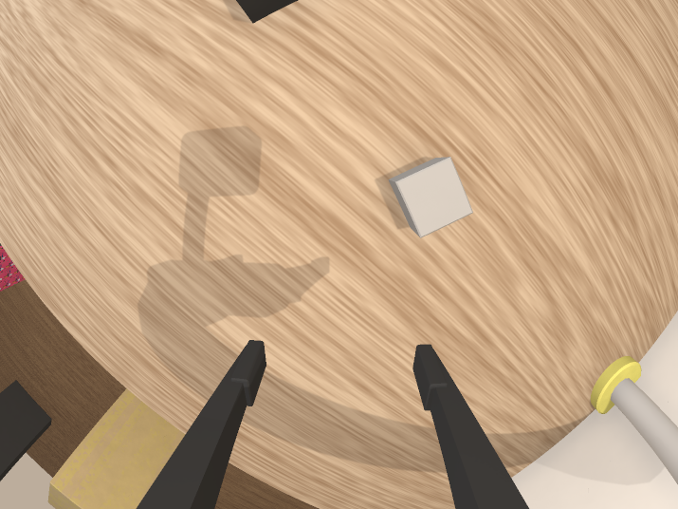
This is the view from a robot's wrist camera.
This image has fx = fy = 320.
I'd like to know the distance between point (x=394, y=302) and point (x=544, y=57). Use millimeters. Just the number. -> 277
What's the depth of the block at (x=431, y=196) in this frame? Use millimeters. Just the number. -> 216
What's nearer the camera in this picture, point (x=277, y=484) or point (x=532, y=90)? -> point (x=532, y=90)
How far away does point (x=293, y=166) sit from the point where this was shot? Use millimeters. Just the number. -> 256
Point (x=326, y=90) and point (x=394, y=302): how much farther off is the second one? Use millimeters. Just the number. -> 48
Depth estimate for point (x=544, y=57), please. Use millimeters. Just the number. -> 218
What's the distance from my viewpoint to point (x=591, y=68)? Use millimeters. Just the number. -> 215
